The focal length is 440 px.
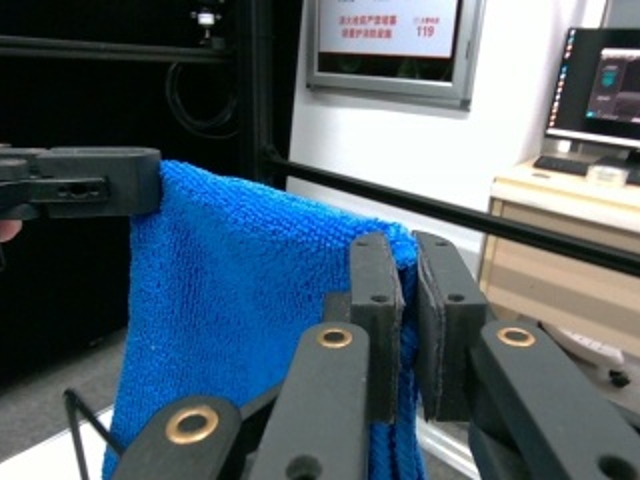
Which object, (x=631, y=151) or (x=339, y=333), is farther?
(x=631, y=151)

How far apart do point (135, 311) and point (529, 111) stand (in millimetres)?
1426

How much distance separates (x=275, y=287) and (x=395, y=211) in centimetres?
138.8

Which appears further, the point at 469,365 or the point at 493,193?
the point at 493,193

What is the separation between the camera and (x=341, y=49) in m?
1.44

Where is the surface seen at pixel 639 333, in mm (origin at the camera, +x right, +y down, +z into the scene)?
(864, 253, 1097)

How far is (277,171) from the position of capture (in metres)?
1.43

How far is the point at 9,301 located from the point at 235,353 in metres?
1.44

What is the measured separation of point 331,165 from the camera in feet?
5.34

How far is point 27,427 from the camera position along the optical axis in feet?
4.29

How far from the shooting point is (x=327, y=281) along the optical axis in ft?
0.40

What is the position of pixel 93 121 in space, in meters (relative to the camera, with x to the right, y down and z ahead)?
(-0.609, -0.322, 1.227)

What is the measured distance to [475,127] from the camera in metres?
1.22

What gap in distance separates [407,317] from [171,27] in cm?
141.5

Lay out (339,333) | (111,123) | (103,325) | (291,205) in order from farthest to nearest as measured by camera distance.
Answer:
(103,325)
(111,123)
(291,205)
(339,333)

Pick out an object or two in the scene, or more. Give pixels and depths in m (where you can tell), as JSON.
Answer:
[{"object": "wire rack", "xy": [75, 409]}, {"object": "cloth", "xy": [237, 291], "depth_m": 0.170}]

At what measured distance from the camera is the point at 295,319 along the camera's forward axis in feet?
0.47

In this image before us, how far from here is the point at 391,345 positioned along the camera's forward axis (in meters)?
0.08
